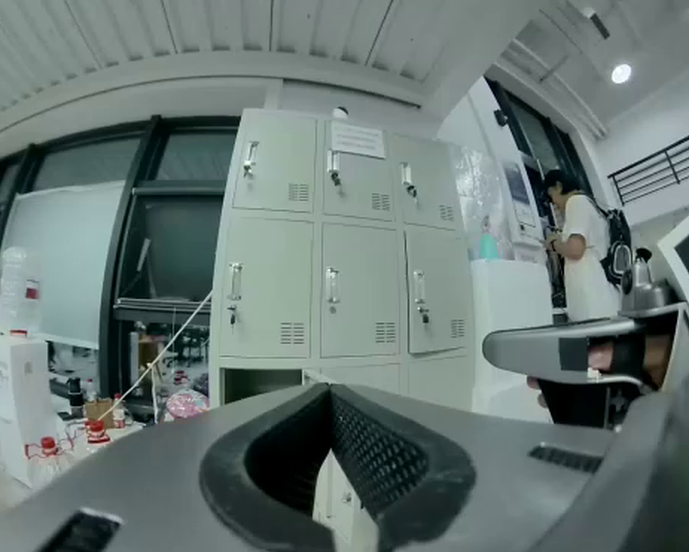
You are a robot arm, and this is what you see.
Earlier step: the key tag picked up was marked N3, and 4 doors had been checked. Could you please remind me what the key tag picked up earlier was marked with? The key tag was marked N3.
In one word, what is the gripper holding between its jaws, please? Nothing
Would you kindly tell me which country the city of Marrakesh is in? Marrakesh is in Morocco.
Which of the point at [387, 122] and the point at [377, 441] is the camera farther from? The point at [387, 122]
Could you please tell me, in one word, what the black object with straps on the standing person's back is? Backpack
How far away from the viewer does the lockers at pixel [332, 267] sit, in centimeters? 68 cm
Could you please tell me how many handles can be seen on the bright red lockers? The lockers are not bright red; they are a pale greyish green.
